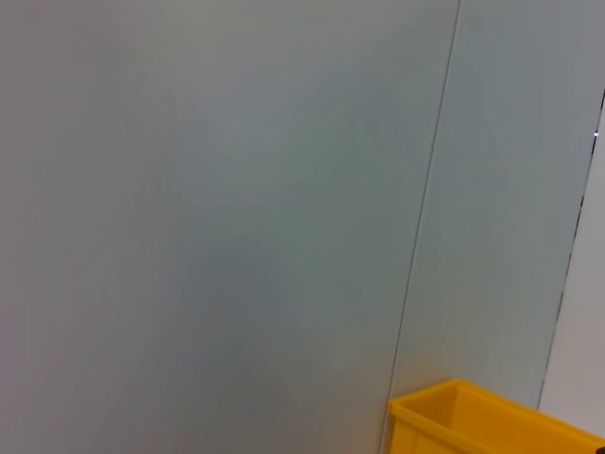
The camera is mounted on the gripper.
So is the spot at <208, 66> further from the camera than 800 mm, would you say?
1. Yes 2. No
2
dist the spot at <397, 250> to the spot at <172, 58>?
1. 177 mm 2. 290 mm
2
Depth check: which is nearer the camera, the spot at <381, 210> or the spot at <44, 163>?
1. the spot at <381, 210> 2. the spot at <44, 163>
2
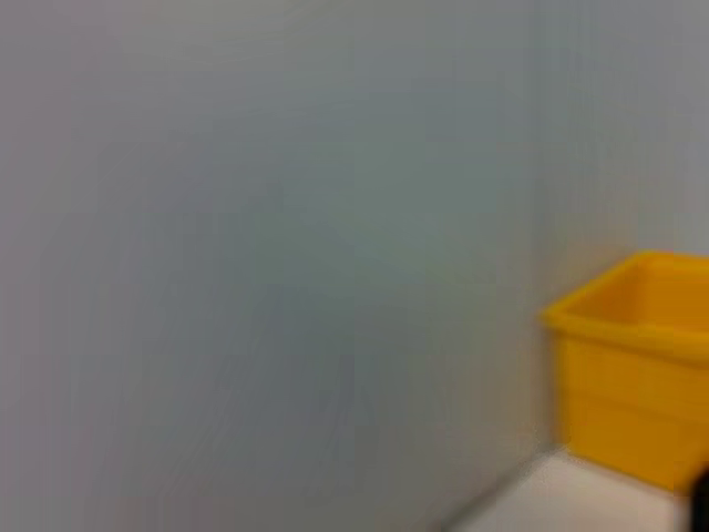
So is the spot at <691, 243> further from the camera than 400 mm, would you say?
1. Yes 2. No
1
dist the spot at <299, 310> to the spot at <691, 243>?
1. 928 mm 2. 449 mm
2
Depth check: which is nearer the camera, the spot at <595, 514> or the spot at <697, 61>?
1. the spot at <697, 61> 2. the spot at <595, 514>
2
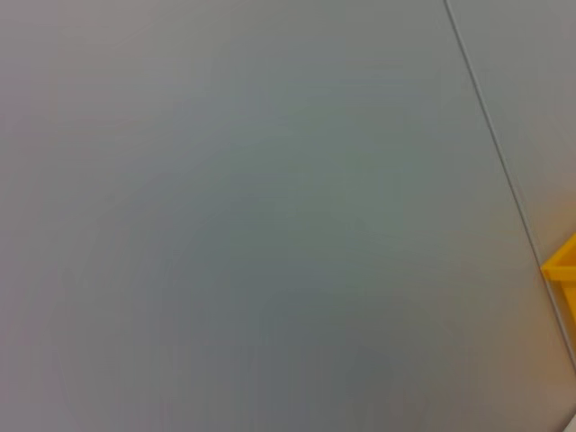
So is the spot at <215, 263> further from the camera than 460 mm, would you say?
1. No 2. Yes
1
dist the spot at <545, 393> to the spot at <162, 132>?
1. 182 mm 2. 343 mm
2
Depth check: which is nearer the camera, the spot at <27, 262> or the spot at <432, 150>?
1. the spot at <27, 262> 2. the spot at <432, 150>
1
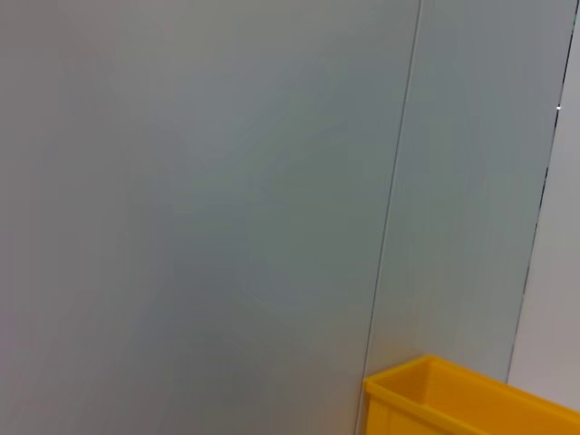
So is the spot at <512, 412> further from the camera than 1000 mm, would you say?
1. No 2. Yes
1
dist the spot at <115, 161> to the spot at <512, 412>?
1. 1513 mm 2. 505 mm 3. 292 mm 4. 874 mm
2
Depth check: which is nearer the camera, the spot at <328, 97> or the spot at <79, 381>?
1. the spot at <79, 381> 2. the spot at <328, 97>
1
